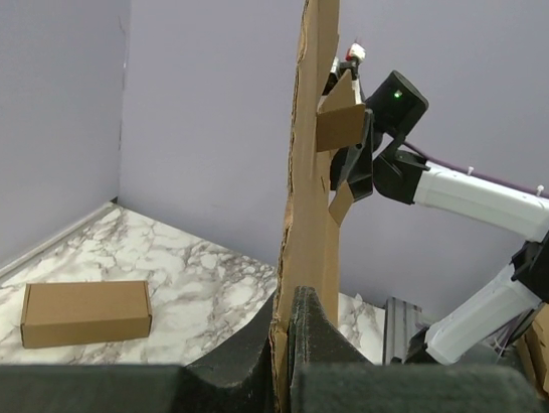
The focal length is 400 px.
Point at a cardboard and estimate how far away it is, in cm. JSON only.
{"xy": [63, 313], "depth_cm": 60.9}
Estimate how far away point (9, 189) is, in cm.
66.9
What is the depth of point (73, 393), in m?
0.032
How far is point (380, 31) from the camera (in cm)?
71.2
